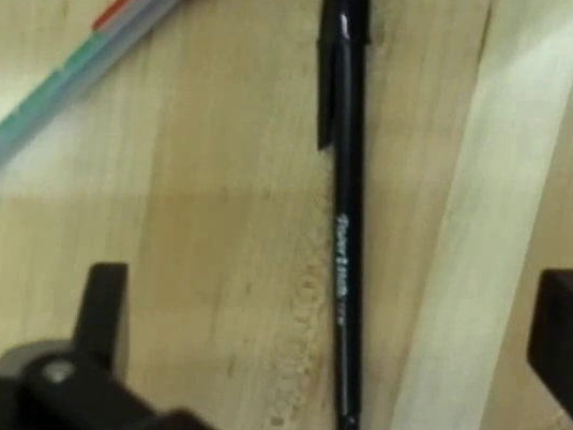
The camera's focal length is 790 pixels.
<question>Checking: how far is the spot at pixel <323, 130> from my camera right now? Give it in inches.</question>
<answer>8.1 inches</answer>
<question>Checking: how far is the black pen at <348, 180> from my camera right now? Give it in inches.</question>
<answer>8.1 inches</answer>
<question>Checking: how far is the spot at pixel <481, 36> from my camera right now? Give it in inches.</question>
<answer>8.5 inches</answer>
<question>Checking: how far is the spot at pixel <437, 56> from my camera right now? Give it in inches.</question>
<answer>8.4 inches</answer>
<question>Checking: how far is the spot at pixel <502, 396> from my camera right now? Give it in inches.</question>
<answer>9.3 inches</answer>
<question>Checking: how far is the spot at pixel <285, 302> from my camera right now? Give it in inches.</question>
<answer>8.5 inches</answer>
